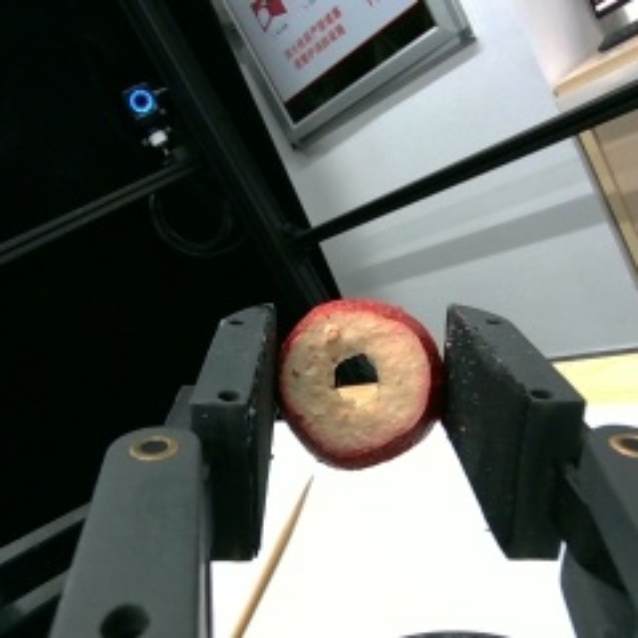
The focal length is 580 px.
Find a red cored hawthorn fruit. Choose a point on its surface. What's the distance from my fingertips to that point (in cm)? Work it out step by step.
Where the fingertips would meet: at (358, 352), depth ≈ 11.2 cm
Red cored hawthorn fruit: at (357, 424), depth ≈ 10.6 cm
Ahead = object depth − fingertip depth = 10.6 − 11.2 = -0.6 cm
Right of the fingertips ≈ -0.1 cm
Down from the fingertips ≈ 1.3 cm
Distance = √(ahead² + right² + down²) = √((-0.6)² + (-0.1)² + 1.3²) = 1.4 cm
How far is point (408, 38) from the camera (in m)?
1.40
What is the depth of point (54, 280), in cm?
135.3
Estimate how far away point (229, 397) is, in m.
0.08
